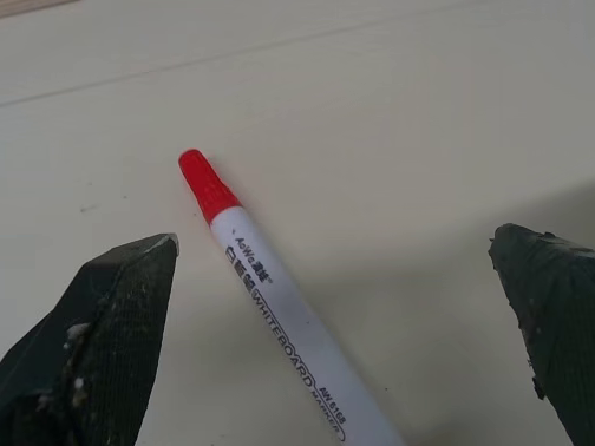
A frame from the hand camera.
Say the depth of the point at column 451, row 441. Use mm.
128 mm
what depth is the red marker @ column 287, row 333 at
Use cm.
13.8 cm
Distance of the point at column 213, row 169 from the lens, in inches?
7.2 in
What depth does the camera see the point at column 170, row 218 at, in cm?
17.4 cm
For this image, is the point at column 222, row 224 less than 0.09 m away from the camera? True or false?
false
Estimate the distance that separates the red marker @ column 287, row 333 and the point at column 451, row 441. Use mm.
54 mm
